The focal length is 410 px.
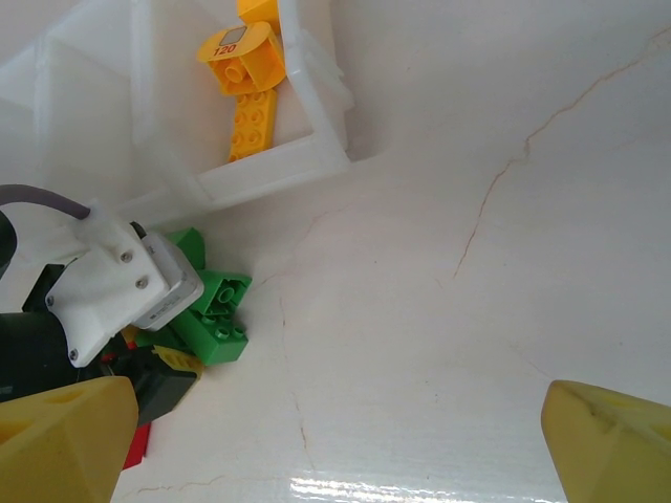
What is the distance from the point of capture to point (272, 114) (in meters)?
0.308

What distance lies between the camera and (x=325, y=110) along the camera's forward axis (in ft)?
0.759

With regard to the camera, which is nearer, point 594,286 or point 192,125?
point 594,286

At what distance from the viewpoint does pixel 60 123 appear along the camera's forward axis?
33.6 cm

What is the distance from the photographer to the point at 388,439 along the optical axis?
24.6 cm

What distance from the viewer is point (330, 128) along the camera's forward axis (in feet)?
0.767

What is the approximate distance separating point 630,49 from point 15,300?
0.597 metres

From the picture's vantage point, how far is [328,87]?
24.6 centimetres

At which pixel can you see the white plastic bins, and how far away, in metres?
(284, 168), 0.260 metres

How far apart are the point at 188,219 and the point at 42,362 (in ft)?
0.539

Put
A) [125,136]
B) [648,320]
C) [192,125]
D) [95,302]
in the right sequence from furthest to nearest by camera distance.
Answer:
[125,136]
[192,125]
[95,302]
[648,320]

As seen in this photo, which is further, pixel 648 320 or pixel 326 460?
pixel 326 460

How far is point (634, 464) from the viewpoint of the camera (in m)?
0.067

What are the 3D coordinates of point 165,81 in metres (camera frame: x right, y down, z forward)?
(-0.114, -0.116, 0.277)

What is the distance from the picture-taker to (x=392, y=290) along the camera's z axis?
0.840 ft

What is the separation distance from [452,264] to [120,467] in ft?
0.640

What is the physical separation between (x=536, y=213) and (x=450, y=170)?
0.055m

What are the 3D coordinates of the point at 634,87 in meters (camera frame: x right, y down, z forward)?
(0.155, -0.084, 0.209)
